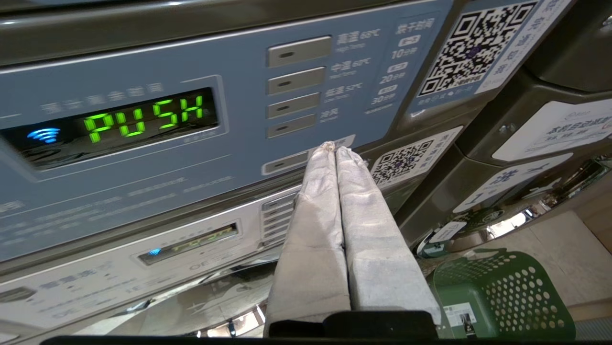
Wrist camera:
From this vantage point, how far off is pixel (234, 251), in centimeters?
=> It's about 30.4 centimeters away.
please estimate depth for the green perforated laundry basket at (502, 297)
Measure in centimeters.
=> 97.3 centimeters or so.
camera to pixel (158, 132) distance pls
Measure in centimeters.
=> 13.9 centimeters or so.
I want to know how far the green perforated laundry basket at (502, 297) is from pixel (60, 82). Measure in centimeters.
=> It comes to 119.4 centimeters.
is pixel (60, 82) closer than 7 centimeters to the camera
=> no
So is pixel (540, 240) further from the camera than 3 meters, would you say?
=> no
